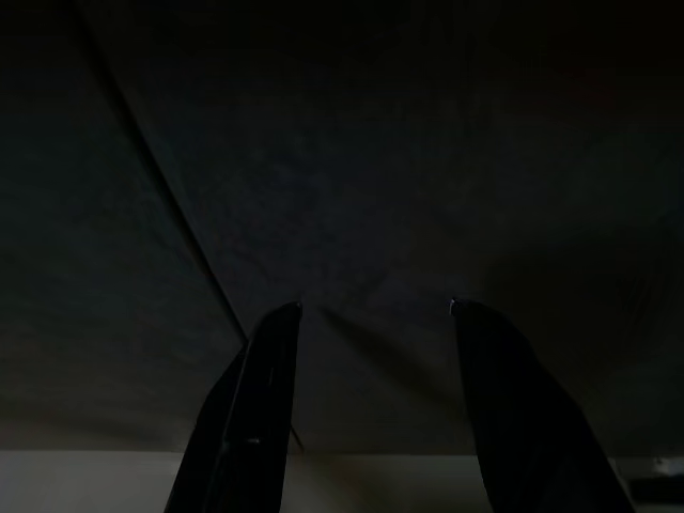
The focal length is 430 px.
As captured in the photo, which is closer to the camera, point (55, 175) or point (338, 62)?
point (338, 62)

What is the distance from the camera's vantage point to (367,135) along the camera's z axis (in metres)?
0.08

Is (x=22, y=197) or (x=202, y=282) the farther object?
(x=202, y=282)

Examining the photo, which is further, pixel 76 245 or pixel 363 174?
pixel 76 245

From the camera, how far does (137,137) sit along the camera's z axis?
8.8cm

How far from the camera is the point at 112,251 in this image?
12.2 cm

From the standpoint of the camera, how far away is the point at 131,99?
0.263 feet

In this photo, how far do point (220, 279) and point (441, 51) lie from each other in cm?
9.2

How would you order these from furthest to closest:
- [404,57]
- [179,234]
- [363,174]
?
[179,234]
[363,174]
[404,57]

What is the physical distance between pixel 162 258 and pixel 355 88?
0.08 m

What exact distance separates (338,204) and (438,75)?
0.126ft

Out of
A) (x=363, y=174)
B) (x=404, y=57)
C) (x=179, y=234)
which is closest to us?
(x=404, y=57)

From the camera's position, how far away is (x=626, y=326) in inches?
5.17

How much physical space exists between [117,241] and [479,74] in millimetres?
99

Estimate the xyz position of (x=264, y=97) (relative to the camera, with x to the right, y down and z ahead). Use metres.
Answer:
(-0.014, -0.027, 0.078)

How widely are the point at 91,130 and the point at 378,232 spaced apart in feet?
0.22

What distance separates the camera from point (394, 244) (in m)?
0.11

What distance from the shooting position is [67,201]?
105 millimetres

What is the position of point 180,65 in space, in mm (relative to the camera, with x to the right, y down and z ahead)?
(-27, -31, 73)

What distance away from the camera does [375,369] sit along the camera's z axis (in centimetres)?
17.5

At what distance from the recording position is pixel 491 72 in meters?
0.07

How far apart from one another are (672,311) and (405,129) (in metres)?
0.10

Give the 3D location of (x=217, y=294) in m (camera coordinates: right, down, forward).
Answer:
(-0.040, 0.015, 0.140)
